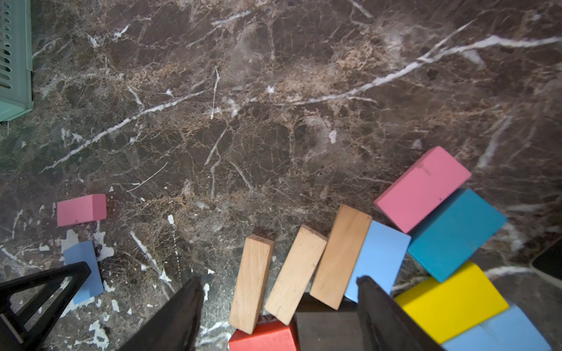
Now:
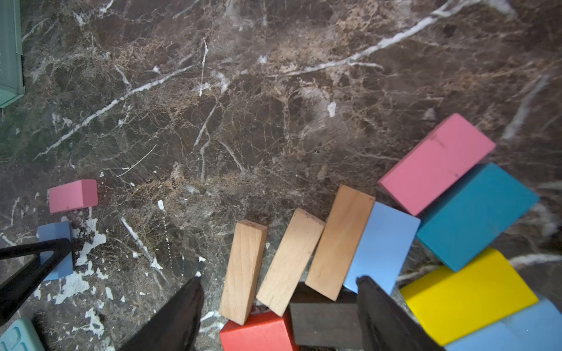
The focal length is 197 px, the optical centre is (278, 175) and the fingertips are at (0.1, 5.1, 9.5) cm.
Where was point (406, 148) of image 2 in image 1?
[397, 173]
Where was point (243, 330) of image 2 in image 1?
[252, 339]
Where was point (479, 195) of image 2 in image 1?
[459, 216]
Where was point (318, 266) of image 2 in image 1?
[322, 277]
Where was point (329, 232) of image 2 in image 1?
[331, 246]
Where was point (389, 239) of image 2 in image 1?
[384, 252]
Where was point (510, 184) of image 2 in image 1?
[484, 206]
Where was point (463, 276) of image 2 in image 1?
[448, 286]
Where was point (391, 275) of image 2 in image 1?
[387, 285]
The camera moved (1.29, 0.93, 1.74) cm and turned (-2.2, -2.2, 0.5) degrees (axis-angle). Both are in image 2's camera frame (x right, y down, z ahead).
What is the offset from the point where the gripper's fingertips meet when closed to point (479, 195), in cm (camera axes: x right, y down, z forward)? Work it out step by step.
Same point in image 1: (459, 216)
Lens distortion: small, but non-square pixels can throw off triangulation
Estimated depth ≈ 12.0 cm
Right of the camera = (x − centre x) × depth ÷ focal length = (479 − 278) × 12.0 ÷ 197 = 12.2 cm
Down from the camera = (y − centre y) × depth ÷ focal length = (195 − 175) × 12.0 ÷ 197 = 1.2 cm
From the fingertips = (right, down, depth) − fingertips = (12.2, 1.2, 12.0) − (0.1, 5.1, 9.5) = (12.1, -3.9, 2.5) cm
Between the fingers? no
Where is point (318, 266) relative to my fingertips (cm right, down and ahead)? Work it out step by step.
Same point in image 1: (322, 277)
Lens distortion: small
With the camera's turn undone = (322, 277) rotated by (2.2, 2.2, -0.5) degrees = (330, 268)
Disparity in x = 330 − 318 = 12 px
Pixels from centre = 330 − 278 = 52 px
Depth = (focal length × move right − pixels from centre × move ahead) ÷ disparity = (197 × 1.29 − 52 × 1.74) ÷ 12 = (254.13 − 90.48) ÷ 12 = 163.65 ÷ 12 = 13.6 cm
Right of the camera ≈ 2.8 cm
Down from the camera ≈ 5.8 cm
From the fingertips = (right, down, depth) − fingertips = (2.8, 5.8, 13.6) − (0.1, 5.1, 9.5) = (2.7, 0.7, 4.1) cm
Between the fingers? no
